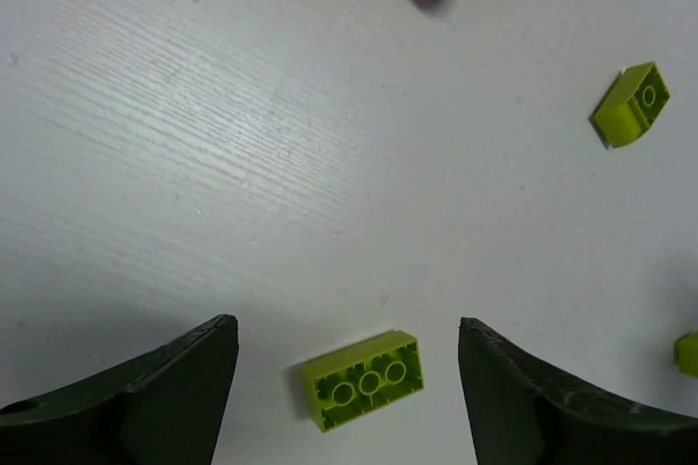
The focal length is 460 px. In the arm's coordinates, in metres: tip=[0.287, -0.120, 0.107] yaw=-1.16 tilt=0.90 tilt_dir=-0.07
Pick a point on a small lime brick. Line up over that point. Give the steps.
Small lime brick: pixel (697, 349)
Where the gripper would land: (261, 289)
Offset right in the picture ≈ 0.380 m
Offset up in the picture ≈ -0.076 m
Picture right, in the arm's axes = (cos(yaw), sin(yaw)) = (cos(-1.16), sin(-1.16)) = (0.399, -0.917)
Picture up, in the arm's axes = (-sin(yaw), cos(yaw)) = (0.917, 0.399)
Move = offset right · picture right + offset up · picture up = 0.380 · (0.399, -0.917) + (-0.076) · (0.917, 0.399) = (0.082, -0.379) m
New position = tip + move = (0.287, -0.120) + (0.082, -0.379) = (0.369, -0.499) m
Length of the move = √(0.082² + (-0.379)²) = 0.388 m
Lined up before moving (within 0.02 m)? 0.388 ≥ 0.02, so no
